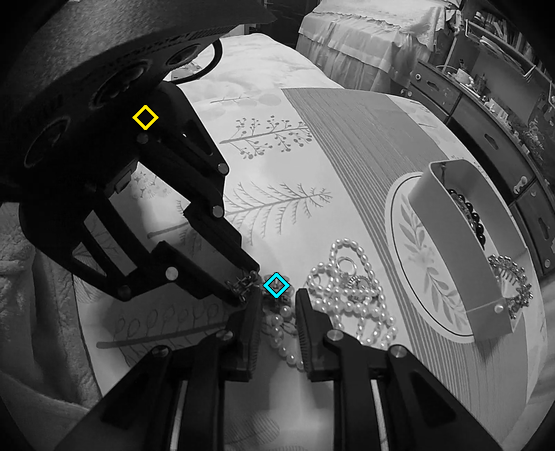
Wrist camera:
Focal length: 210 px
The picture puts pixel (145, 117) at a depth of 81 mm.
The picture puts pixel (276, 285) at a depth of 141 mm.
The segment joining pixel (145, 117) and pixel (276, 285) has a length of 131 mm.
